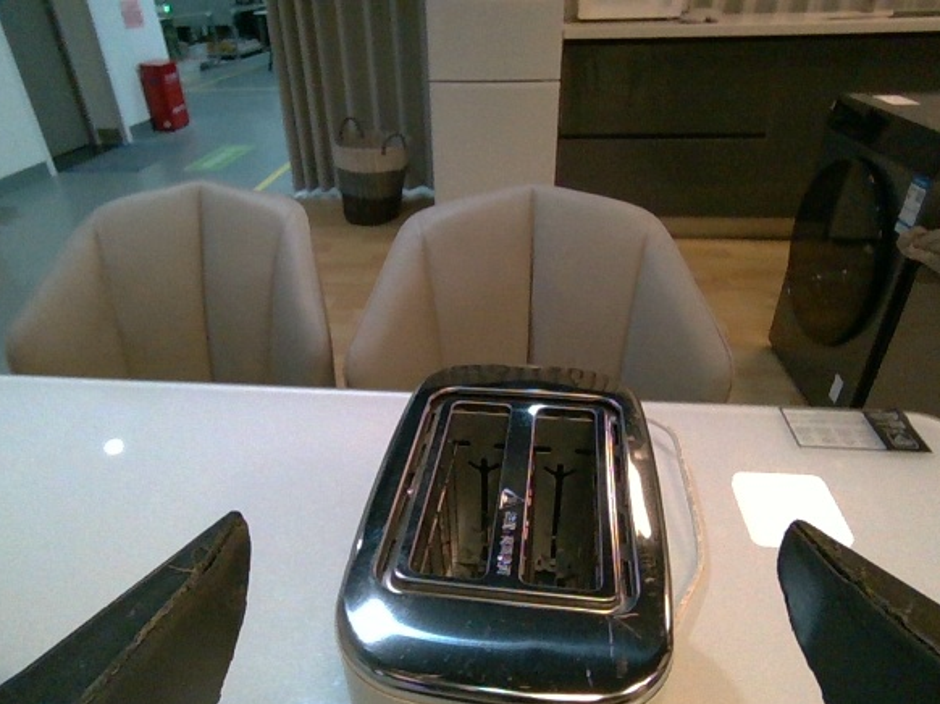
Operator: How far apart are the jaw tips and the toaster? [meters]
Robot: 0.191 m
